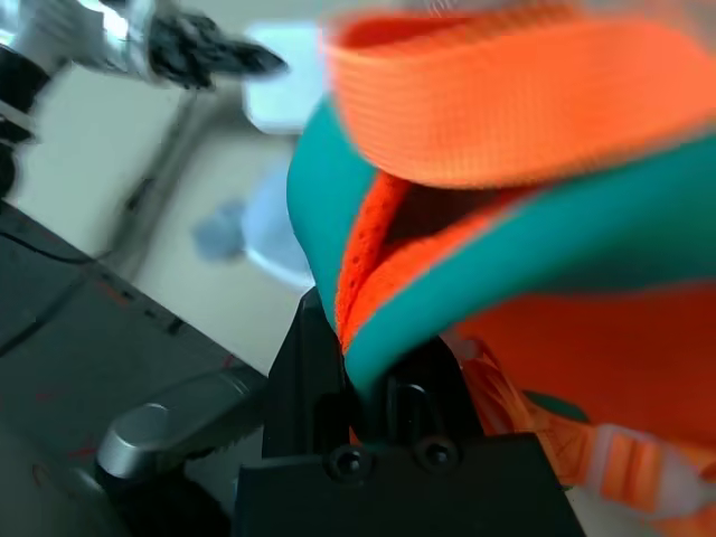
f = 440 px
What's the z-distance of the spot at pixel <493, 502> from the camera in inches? ~2.5 inches
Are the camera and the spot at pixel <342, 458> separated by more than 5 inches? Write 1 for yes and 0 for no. 0
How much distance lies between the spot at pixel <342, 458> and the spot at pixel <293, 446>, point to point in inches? ~0.4 inches
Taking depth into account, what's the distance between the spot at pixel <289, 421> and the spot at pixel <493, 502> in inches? ~1.4 inches
